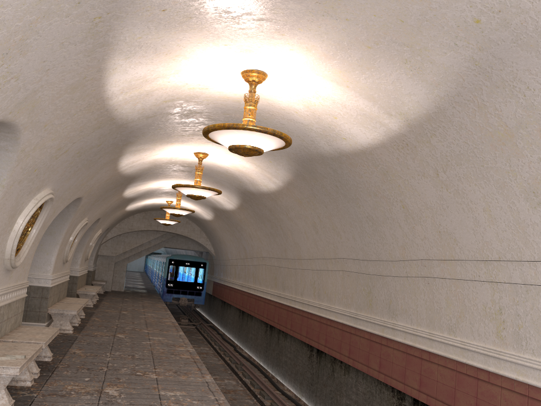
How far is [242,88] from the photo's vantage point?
6477 millimetres

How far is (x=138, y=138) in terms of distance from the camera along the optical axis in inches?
331

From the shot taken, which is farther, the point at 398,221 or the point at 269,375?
the point at 269,375

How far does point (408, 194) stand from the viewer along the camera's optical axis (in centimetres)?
671

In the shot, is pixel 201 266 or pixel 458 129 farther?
pixel 201 266

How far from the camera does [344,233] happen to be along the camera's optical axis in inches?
365

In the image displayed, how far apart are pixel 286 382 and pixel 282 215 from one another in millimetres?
4228

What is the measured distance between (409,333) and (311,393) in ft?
14.7

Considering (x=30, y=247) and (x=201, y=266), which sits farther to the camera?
(x=201, y=266)

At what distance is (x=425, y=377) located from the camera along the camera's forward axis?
6.88 metres

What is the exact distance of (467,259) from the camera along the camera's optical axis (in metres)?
6.06

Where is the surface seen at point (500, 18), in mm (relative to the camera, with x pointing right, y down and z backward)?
(1629, -1307, -3715)

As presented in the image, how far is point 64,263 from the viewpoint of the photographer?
1309 cm

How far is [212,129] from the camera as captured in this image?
553 centimetres

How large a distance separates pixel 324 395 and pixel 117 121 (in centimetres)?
681

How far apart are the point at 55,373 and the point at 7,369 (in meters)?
2.11

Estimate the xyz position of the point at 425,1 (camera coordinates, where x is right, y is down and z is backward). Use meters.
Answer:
(1.15, -1.49, -3.89)

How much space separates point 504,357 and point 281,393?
24.7 ft

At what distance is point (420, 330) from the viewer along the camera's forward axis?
711 centimetres

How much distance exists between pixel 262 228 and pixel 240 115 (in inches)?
281

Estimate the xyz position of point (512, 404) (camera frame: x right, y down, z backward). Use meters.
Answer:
(2.49, 2.07, -5.31)

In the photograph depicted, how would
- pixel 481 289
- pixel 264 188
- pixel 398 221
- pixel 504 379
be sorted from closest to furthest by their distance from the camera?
pixel 504 379, pixel 481 289, pixel 398 221, pixel 264 188

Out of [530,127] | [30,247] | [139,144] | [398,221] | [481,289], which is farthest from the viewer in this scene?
[139,144]
